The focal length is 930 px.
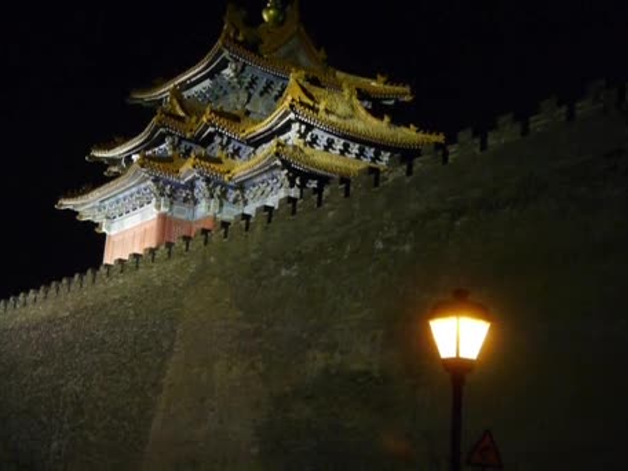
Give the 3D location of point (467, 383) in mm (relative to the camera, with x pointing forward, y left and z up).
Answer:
(11160, -1834, -1770)

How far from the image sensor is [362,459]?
12035 mm

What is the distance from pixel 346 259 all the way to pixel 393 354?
2.02 meters

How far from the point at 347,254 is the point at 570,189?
13.3ft

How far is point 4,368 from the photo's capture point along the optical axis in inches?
927

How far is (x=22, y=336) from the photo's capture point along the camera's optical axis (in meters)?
23.3

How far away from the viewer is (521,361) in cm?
1054

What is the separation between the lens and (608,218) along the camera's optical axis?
33.2ft

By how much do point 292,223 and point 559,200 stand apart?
547 cm

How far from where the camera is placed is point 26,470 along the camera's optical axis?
20.6 metres

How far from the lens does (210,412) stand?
15335mm

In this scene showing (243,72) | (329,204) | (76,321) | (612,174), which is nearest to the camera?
(612,174)

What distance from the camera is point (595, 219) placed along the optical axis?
10.2m

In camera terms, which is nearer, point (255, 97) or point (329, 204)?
point (329, 204)

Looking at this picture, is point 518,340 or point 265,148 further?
point 265,148

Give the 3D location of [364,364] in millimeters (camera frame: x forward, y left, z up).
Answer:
(12662, -683, -1753)

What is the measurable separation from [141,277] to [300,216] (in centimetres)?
520

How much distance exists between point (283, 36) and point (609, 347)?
18.0m

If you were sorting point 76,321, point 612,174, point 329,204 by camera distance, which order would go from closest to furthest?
point 612,174 < point 329,204 < point 76,321

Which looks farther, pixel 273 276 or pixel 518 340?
pixel 273 276

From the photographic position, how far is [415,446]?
1139 centimetres

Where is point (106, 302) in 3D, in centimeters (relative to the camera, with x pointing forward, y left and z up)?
(1976, 444, -143)

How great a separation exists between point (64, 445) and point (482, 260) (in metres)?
11.5
